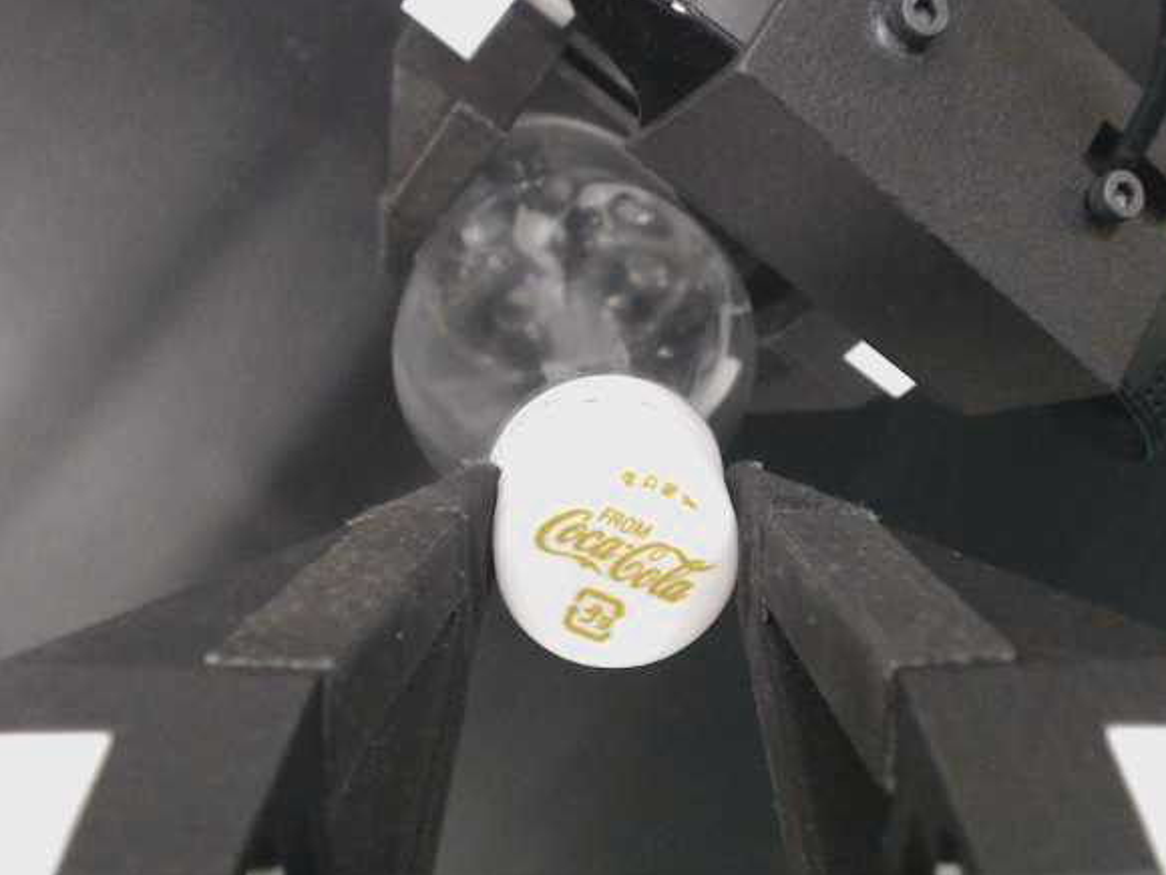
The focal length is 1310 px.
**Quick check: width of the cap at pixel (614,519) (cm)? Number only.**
2.8

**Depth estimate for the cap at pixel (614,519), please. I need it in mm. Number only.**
149

